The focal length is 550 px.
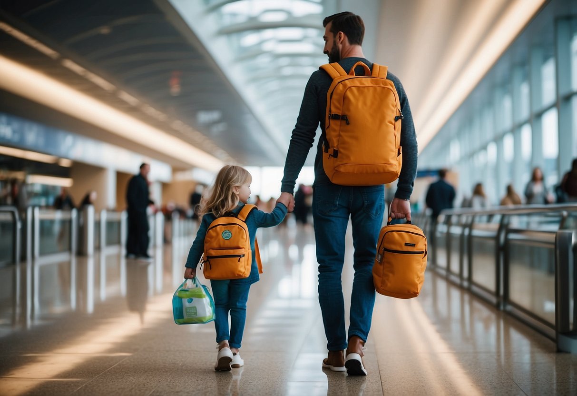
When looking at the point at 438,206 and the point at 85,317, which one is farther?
the point at 438,206

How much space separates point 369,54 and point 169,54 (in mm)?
5477

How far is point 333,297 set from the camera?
112 inches

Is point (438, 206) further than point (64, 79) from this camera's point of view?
No

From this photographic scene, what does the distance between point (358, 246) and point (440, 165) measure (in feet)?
129

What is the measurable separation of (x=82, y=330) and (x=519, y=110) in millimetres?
16693

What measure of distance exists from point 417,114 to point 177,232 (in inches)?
496

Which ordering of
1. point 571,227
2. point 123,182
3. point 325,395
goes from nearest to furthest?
1. point 325,395
2. point 571,227
3. point 123,182

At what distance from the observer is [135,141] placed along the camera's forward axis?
83.1ft

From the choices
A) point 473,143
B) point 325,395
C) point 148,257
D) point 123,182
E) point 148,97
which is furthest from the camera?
point 123,182

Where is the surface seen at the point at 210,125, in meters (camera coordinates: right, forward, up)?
(-3.69, 26.03, 3.43)

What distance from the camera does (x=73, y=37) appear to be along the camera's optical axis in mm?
12039

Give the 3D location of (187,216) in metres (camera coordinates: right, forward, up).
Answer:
(-5.38, 29.36, -1.00)

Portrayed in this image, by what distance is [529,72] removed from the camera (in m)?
15.0

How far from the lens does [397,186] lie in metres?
2.87

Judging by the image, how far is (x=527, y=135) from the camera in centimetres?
1706

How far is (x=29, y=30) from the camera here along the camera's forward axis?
1116cm

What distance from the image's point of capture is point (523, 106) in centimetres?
1761

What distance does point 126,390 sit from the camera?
2.55 meters

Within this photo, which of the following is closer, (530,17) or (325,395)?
(325,395)

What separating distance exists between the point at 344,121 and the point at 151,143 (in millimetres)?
26033

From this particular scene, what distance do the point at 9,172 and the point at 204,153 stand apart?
1886 centimetres

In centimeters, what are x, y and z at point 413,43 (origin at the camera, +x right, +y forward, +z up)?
(320, 1415, 398)
